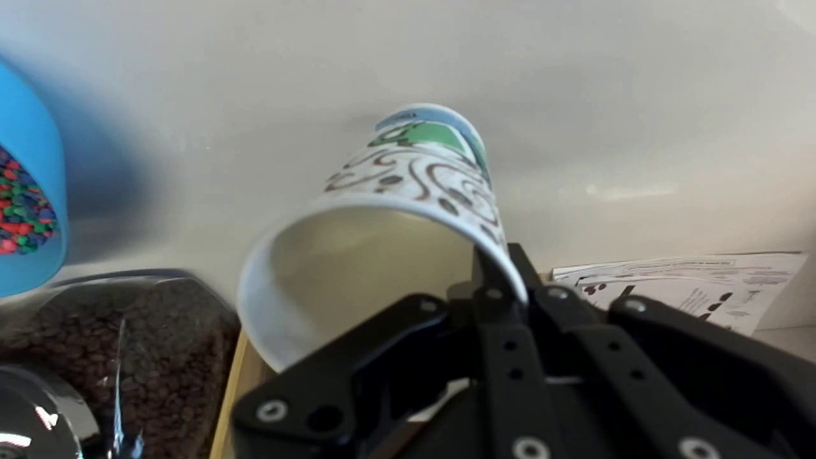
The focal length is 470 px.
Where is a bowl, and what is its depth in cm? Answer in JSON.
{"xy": [41, 134], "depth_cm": 23.8}
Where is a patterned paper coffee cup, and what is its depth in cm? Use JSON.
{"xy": [417, 168], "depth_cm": 14.2}
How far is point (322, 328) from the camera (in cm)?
17.4
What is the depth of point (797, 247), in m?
0.375
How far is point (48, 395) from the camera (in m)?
0.260
